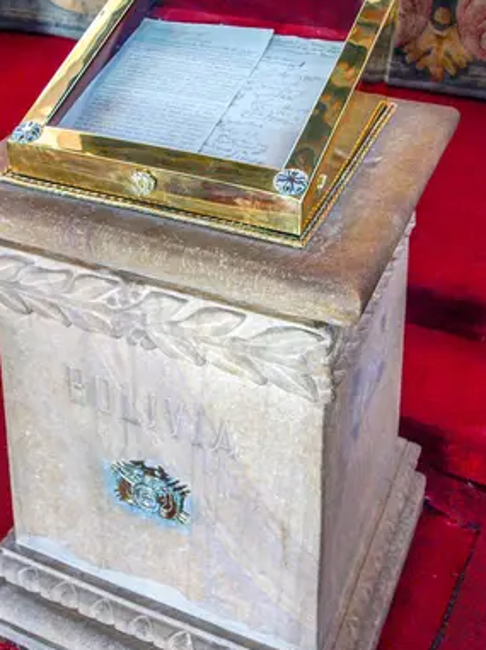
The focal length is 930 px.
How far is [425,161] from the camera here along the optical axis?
1.24m

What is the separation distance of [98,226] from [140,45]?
34 cm

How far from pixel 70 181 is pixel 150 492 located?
46 centimetres

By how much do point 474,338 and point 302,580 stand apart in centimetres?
86

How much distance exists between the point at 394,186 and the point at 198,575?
628mm

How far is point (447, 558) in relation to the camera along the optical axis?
1669mm

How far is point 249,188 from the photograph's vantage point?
105cm

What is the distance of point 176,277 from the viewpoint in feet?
3.51

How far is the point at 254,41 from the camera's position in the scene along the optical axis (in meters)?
1.27

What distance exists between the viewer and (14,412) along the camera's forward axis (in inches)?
54.4

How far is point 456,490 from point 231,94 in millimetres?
978

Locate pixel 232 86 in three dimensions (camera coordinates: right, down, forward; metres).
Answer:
(-0.01, -0.31, 1.20)

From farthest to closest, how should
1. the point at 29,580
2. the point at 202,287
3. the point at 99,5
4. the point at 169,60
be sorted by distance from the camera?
1. the point at 99,5
2. the point at 29,580
3. the point at 169,60
4. the point at 202,287

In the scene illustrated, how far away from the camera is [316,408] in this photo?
112 cm

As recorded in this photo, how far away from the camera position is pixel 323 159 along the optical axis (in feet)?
3.54

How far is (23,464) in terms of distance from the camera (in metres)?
1.43

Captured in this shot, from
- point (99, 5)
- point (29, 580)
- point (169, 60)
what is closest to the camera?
point (169, 60)

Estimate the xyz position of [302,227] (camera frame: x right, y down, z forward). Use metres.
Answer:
(0.07, -0.11, 1.06)

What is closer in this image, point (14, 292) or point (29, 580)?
point (14, 292)

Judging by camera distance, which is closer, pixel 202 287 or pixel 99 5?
pixel 202 287

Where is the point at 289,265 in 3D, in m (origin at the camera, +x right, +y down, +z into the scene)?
(0.05, -0.07, 1.03)

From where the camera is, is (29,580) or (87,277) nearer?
(87,277)

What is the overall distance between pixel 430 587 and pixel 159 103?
37.6 inches
